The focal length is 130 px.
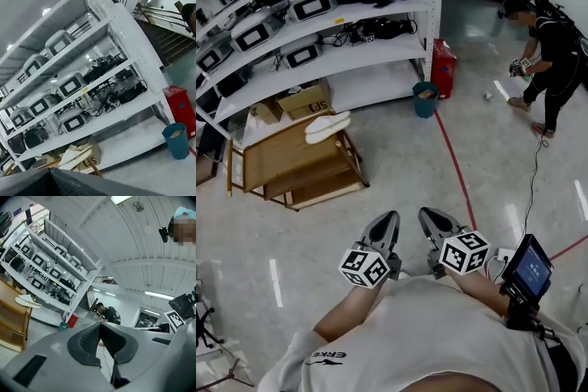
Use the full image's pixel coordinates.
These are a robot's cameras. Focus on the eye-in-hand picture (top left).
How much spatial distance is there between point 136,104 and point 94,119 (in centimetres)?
54.5

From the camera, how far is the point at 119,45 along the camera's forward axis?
1769mm

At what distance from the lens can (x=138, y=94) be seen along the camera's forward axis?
162.2 centimetres

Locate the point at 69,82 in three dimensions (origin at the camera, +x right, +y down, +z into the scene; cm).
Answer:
(-31.2, -17.5, 147.2)

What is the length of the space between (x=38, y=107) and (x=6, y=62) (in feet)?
2.48

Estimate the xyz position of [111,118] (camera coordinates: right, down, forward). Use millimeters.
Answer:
(144, 211, 1414)

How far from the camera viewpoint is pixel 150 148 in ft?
4.50

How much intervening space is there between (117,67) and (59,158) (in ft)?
3.95

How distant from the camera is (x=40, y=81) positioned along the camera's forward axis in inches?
71.43

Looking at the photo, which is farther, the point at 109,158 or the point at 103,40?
the point at 103,40

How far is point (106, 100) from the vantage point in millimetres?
1685

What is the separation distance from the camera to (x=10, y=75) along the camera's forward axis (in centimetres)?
187.0

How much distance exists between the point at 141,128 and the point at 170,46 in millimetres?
3268

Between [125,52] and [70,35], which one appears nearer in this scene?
[70,35]

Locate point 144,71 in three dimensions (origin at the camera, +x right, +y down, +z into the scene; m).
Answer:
(0.545, -0.304, 1.586)

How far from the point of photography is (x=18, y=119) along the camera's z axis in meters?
1.62

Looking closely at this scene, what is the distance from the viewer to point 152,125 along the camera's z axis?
170.3 cm

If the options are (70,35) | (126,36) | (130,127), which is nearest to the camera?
(126,36)

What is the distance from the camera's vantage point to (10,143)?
2.02 meters

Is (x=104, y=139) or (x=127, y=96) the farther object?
(x=104, y=139)

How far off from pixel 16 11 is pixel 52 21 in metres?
1.02

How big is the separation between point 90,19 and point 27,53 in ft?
3.29

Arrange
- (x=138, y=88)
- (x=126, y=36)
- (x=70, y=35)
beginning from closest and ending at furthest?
(x=126, y=36), (x=70, y=35), (x=138, y=88)
